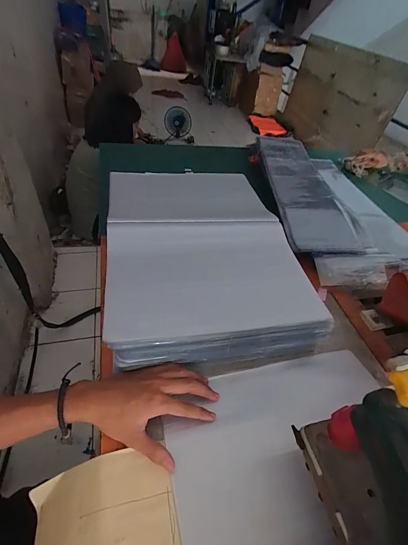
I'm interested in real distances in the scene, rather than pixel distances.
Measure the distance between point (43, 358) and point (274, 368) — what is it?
116.0 cm

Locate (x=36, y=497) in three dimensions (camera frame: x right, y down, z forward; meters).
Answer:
(-0.205, 0.273, 0.351)

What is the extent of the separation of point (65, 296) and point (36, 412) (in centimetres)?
120.7

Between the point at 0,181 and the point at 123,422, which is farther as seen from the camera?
the point at 0,181

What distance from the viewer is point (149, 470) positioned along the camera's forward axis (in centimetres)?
33.4

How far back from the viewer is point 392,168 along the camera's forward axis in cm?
103.6

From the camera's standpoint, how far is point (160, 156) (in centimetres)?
109.3

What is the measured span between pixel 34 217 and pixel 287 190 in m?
1.21

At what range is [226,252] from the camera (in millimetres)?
507

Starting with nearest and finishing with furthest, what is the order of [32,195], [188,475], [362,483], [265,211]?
[362,483]
[188,475]
[265,211]
[32,195]

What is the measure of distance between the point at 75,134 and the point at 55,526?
7.563 ft

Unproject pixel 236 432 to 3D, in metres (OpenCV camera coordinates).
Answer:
(0.043, 0.212, 0.382)

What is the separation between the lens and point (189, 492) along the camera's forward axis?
328 mm

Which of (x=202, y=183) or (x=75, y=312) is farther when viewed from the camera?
(x=75, y=312)

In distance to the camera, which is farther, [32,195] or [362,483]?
[32,195]

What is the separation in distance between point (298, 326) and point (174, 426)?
221 mm

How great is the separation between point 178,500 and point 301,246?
48.0cm

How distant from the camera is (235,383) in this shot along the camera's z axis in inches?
16.66

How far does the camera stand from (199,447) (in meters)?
0.36

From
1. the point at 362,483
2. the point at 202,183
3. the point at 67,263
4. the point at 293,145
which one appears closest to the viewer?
the point at 362,483

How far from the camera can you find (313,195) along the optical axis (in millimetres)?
711

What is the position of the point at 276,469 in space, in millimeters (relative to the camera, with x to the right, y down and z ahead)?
(89, 242, 355)

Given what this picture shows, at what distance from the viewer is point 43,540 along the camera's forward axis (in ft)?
1.07
